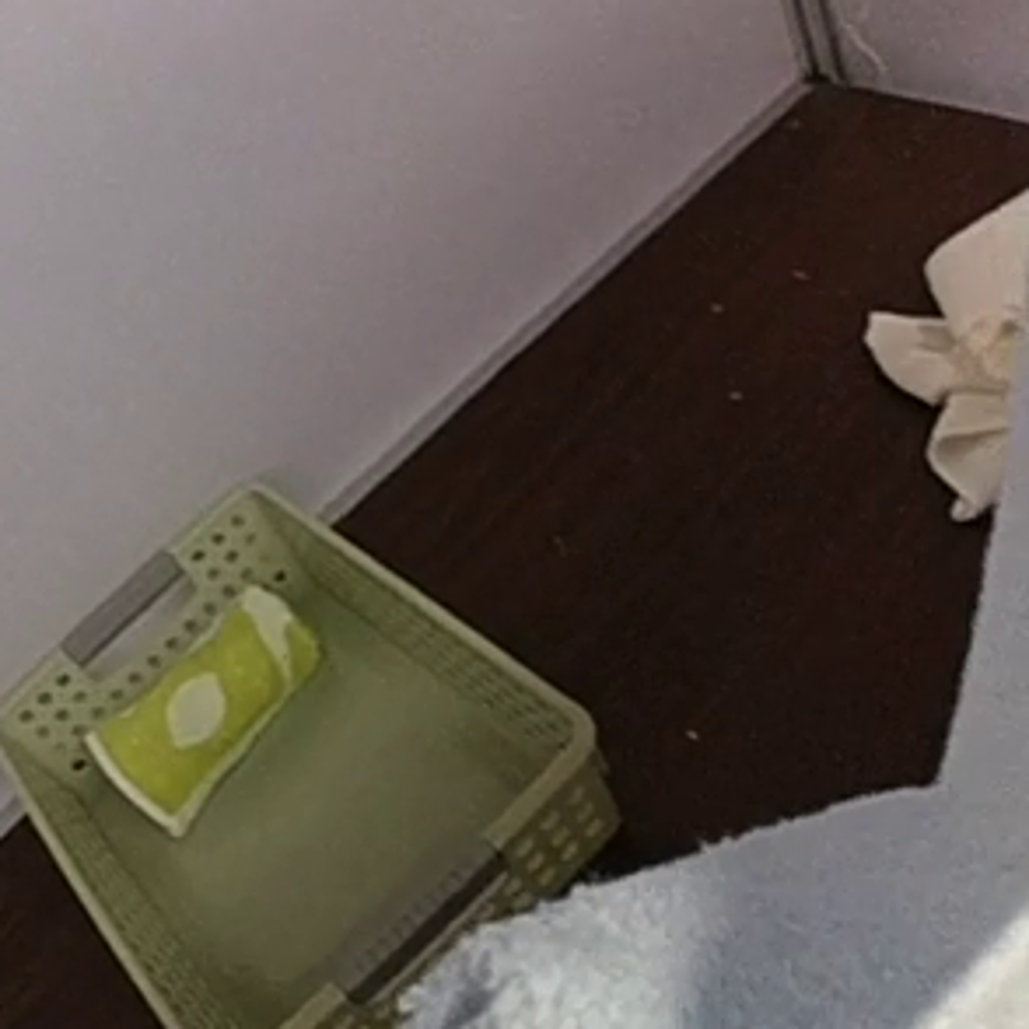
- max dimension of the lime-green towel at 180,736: 12.9 centimeters
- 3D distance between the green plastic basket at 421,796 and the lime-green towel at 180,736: 13.1 centimeters
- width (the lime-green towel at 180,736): 5.9 centimeters
